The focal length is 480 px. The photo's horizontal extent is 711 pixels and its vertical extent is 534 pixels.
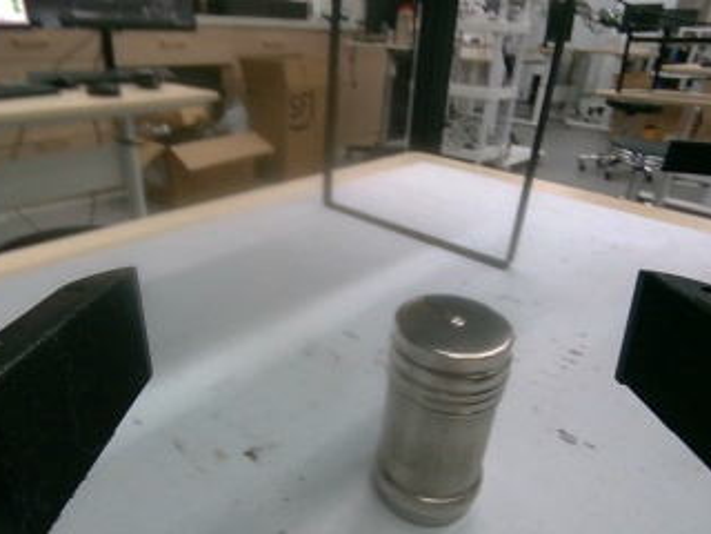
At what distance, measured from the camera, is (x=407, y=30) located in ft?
8.95

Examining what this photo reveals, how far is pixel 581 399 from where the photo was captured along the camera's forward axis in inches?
10.00

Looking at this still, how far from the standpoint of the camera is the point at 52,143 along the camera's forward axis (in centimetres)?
211.3

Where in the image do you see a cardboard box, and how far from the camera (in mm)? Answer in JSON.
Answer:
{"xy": [216, 156], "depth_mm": 2243}

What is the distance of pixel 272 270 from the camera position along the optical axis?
14.21 inches

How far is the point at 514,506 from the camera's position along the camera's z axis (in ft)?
0.64

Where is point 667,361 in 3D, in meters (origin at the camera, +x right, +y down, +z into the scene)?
(0.053, 0.016, 0.084)

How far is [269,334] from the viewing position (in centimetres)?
28.7

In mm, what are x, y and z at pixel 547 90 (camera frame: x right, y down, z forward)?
(129, -119, 331)

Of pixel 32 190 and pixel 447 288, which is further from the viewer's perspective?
pixel 32 190

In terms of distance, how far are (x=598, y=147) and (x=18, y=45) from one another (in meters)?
3.94

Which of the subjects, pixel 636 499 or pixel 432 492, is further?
pixel 636 499

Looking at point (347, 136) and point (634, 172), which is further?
point (347, 136)

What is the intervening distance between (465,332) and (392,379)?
0.03 metres

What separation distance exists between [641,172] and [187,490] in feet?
7.92

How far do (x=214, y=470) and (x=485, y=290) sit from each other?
229 millimetres

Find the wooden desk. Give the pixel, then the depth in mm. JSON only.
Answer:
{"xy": [29, 105], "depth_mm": 1093}

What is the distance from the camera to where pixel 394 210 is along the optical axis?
19.54 inches

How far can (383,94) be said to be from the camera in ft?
10.48
